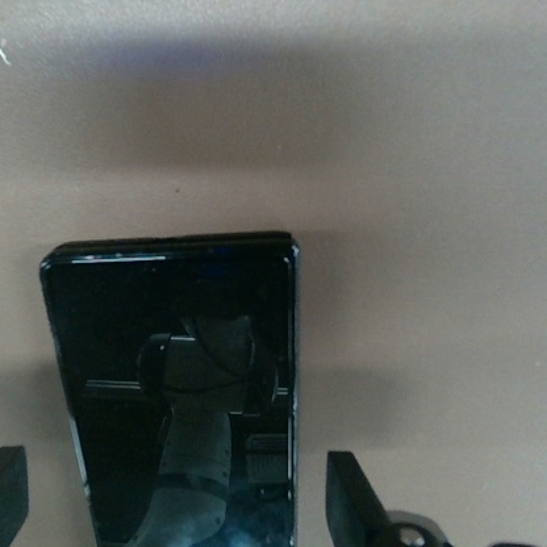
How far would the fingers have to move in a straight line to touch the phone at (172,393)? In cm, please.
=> 2.7
